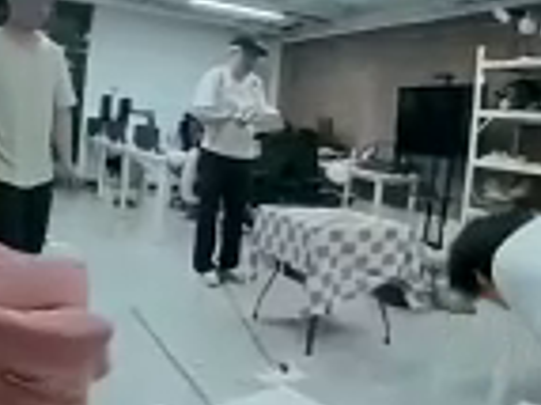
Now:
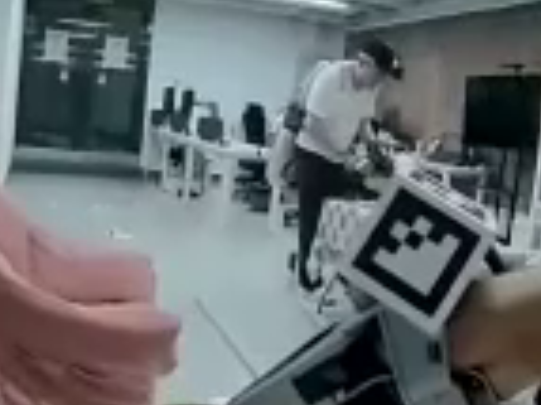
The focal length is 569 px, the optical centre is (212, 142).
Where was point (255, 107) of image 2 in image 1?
[191, 117]
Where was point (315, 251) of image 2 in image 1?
[246, 257]
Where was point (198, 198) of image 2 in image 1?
[135, 207]
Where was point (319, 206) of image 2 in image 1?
[251, 212]
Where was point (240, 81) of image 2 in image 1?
[176, 90]
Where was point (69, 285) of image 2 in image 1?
[3, 292]
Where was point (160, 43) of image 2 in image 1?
[97, 51]
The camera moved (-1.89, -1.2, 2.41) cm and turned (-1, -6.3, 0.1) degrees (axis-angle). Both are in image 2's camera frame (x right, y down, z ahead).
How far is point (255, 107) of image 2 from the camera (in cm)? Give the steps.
Same point in image 1: (191, 117)
Lens distortion: small
Corrected for the turn = (191, 117) rotated by (1, 6.3, -0.1) degrees = (254, 107)
Parallax in x = 254 - 255 = -1 px, too small to triangulate
Estimated depth: about 509.7 cm
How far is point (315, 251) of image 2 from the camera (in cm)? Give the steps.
Same point in image 1: (246, 257)
Lens distortion: small
Corrected for the turn = (246, 257) rotated by (1, 6.3, -0.1) degrees = (309, 248)
Parallax in x = 309 - 315 = -6 px, too small to triangulate
Estimated depth: about 341.3 cm
